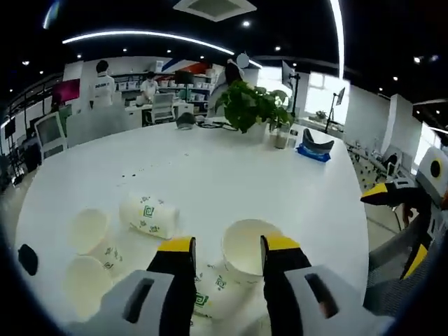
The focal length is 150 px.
Say whether the white table at (231, 175) sits closer to the lens than the spot at (293, 79) does. Answer: yep
Say whether the spot at (167, 57) sits closer to the lens than the potted plant at (254, 106) does. Answer: nope
Say whether the upright paper cup at (250, 247) sits closer to the lens than the spot at (219, 48) does. Answer: yep
Say whether the spot at (325, 213) sits closer to the lens than the spot at (206, 120) does. Answer: yep
Say whether the spot at (207, 76) sits closer to the lens than the spot at (312, 114) does. Answer: nope
Between the upright paper cup at (250, 247) and the white table at (231, 175), what's the distance? (Unit: m) A rough figure will do. Leave out the unit. Answer: 0.3
Estimate, in the real 3D scene, the distance from the spot at (206, 120) to the potted plant at (254, 106). (Unit: m) A rough figure will do. Leave out the unit. Answer: 0.5
Could you work out the distance between the spot at (312, 114) and the spot at (207, 76)? (Unit: m) A rough figure will do. Leave out the unit. Answer: 4.4
